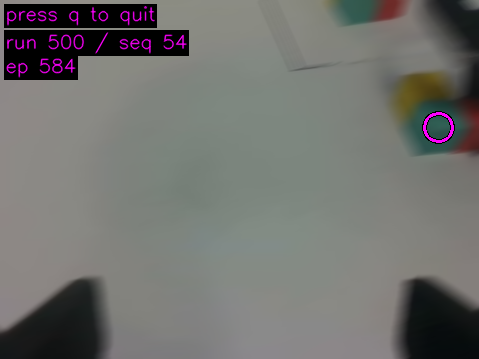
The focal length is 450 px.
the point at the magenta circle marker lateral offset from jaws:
right by 18.6 cm
